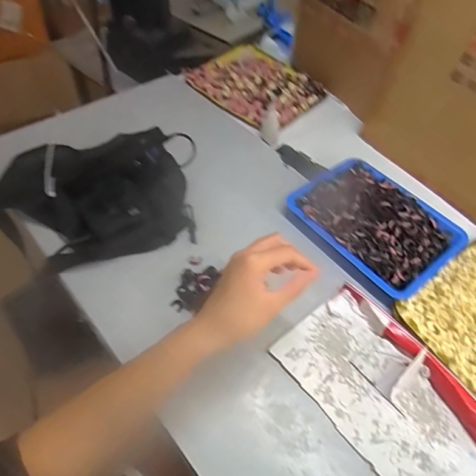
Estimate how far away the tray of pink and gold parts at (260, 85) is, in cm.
78.5
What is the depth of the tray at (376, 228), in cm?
55.0
